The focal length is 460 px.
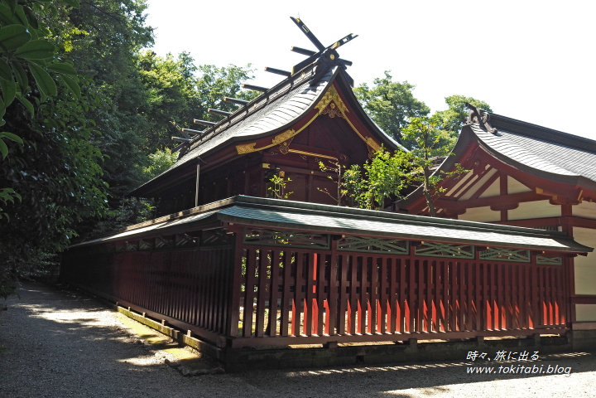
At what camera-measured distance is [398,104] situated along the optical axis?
4312 cm

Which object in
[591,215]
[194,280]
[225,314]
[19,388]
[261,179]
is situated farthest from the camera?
[261,179]

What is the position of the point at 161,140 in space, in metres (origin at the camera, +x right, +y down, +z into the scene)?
(-11.22, -4.81, 37.75)

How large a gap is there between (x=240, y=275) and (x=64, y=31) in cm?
930

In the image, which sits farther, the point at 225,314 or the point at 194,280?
the point at 194,280

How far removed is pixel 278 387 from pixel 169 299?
411cm

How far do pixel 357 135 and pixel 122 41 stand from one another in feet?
45.5

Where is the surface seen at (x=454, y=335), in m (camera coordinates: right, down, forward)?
(2.62, 2.28, 7.68)

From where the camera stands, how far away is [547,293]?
899 cm

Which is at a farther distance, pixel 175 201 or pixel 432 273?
pixel 175 201

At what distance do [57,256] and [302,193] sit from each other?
18074 millimetres

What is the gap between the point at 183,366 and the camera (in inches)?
238

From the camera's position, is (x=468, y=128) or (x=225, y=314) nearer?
(x=225, y=314)

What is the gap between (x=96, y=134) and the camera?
20.1m

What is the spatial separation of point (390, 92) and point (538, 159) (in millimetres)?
34634

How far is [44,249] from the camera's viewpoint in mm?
6172

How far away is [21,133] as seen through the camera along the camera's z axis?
4.61 meters

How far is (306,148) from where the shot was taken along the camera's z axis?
13008 mm

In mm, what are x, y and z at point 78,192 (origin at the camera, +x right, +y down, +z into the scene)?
(-2569, -73, 5355)

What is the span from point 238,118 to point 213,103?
91.1 feet

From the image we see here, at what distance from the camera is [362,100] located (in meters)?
44.1

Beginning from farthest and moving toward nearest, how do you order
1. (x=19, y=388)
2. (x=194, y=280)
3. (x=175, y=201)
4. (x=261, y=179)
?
(x=175, y=201) → (x=261, y=179) → (x=194, y=280) → (x=19, y=388)

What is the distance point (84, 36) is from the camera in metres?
19.6
